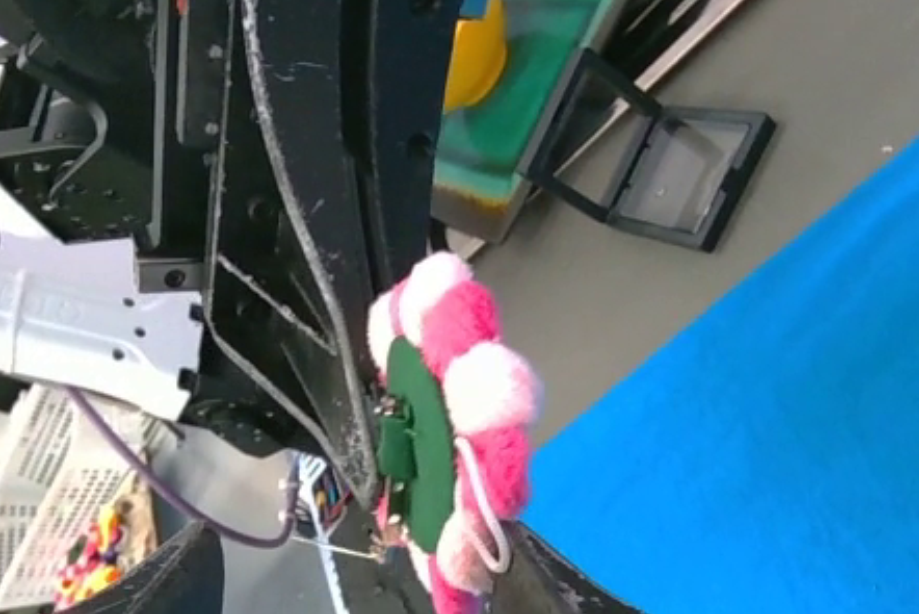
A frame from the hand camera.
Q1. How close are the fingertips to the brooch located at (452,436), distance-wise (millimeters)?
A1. About 25 mm.

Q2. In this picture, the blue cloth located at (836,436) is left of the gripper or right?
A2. Right.

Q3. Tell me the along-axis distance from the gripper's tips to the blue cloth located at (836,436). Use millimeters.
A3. About 123 mm.

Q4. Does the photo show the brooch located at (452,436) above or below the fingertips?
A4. Above.

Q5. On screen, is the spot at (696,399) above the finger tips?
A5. Yes.

